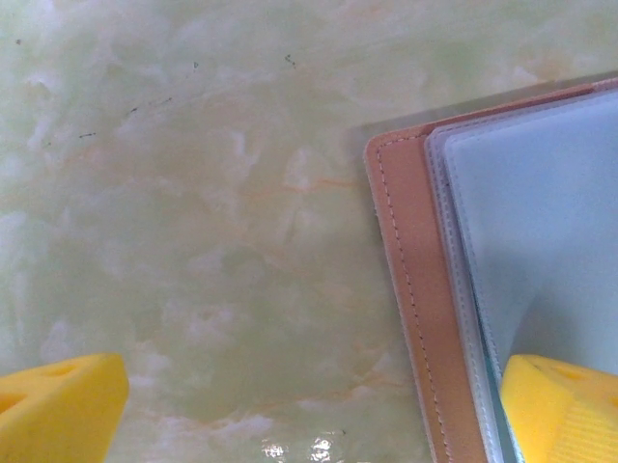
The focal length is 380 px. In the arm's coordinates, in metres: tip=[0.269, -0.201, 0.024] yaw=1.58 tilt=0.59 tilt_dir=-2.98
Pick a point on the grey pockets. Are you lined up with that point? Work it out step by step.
Grey pockets: pixel (541, 222)
Where the gripper would land: (318, 339)
Gap right in the picture ≈ 0.058 m
Gap up in the picture ≈ 0.032 m
Picture right, in the arm's axes = (cos(yaw), sin(yaw)) = (cos(1.58), sin(1.58)) = (-0.009, 1.000)
Picture up, in the arm's axes = (-sin(yaw), cos(yaw)) = (-1.000, -0.009)
Move = gap right · picture right + gap up · picture up = 0.058 · (-0.009, 1.000) + 0.032 · (-1.000, -0.009) = (-0.033, 0.058) m
Target = tip + move = (0.269, -0.201) + (-0.033, 0.058) = (0.236, -0.143) m
Distance to move = √((-0.033)² + 0.058²) = 0.067 m
Lined up (within 0.02 m)? 0.067 ≥ 0.02, so no
